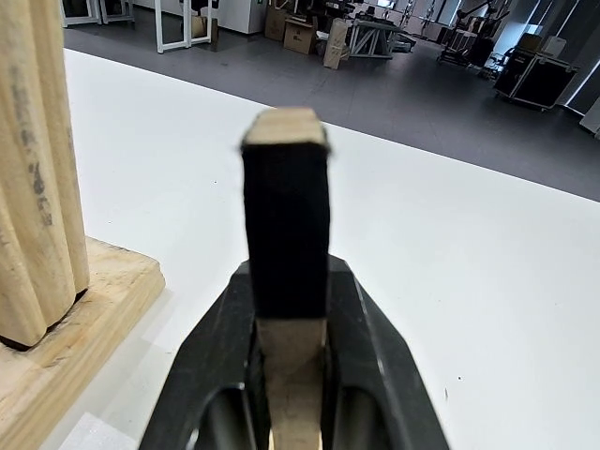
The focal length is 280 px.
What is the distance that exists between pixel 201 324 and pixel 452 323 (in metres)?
0.189

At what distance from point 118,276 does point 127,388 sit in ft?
0.180

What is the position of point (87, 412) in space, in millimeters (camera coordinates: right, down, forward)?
(-89, 72, 121)

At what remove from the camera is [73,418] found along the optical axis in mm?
119

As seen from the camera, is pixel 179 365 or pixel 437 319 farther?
pixel 437 319

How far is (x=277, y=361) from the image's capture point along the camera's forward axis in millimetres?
64

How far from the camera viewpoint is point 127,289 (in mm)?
143

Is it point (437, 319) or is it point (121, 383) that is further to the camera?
point (437, 319)

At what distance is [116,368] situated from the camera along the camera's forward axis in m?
0.136

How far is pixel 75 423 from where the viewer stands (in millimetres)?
118

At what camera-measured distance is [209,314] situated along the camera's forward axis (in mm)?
64

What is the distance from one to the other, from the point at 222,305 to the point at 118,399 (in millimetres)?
103

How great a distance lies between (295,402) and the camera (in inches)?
2.73

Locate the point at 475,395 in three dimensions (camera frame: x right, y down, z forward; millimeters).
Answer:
(101, 85, 161)

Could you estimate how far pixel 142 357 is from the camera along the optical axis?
141 millimetres

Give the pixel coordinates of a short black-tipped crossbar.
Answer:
(286, 216)
